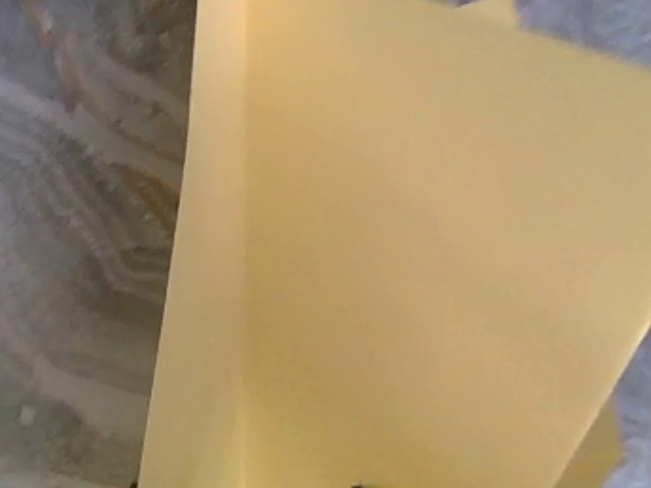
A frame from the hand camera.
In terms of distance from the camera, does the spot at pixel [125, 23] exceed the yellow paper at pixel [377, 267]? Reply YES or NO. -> NO
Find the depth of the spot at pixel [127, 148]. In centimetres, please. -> 11.2 centimetres
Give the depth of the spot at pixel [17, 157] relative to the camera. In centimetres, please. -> 10.0 centimetres
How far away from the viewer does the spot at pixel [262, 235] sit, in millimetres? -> 132 millimetres
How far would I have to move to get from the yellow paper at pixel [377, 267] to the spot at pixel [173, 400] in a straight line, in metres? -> 0.042 metres
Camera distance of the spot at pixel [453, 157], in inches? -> 5.1 inches
